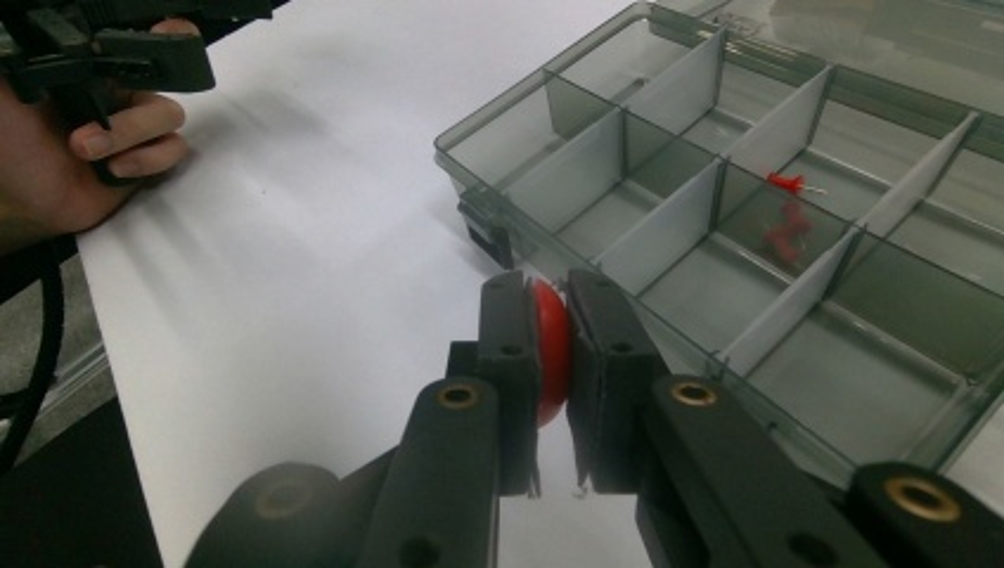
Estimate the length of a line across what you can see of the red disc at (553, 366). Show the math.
Actual size ~ 2.5 cm
Edges: (550, 286), (555, 414)
Size in pixels = sqrt((555 - 550)**2 + (414 - 286)**2) = 128 px
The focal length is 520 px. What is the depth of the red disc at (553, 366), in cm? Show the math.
Distance from the camera = focal length * actual size / size in pixels = 520 * 2.5 / 128 = 10.2 cm
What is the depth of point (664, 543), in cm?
6.6
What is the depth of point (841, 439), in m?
0.158
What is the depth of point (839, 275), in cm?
16.8
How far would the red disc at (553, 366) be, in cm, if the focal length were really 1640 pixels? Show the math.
Distance from the camera = focal length * actual size / size in pixels = 1640 * 2.5 / 128 = 32.0 cm
